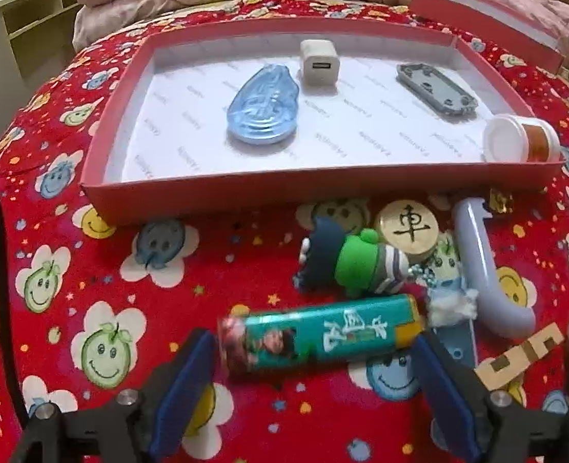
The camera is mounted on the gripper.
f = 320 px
Prompt: Could you estimate how far the bed @ 304,439 is from the camera? Give it in centimetres. Leave out the unit.
Response: 9.9

Prompt: Tell me which of the point at 491,311 and the point at 502,181 sits nearer to the lens.
Response: point at 491,311

Prompt: Give the 3D distance separating the red tray @ 273,187 and the bed @ 304,439. Give it in centimetres. Leave out the unit.
Response: 10.2

Prompt: How far would I have to move to get from the point at 491,311 to the point at 502,181 in a straight line? Give it in centimetres. Leave out the unit.
Response: 8.4

Prompt: Give me the range from the camera to the red tray @ 273,187. Give it in centimetres. Leave out the unit.
Response: 13.2

Prompt: How much more distant than the point at 129,260 is the point at 423,34? Give it in centimetres. Leave out the unit.
Response: 9.3

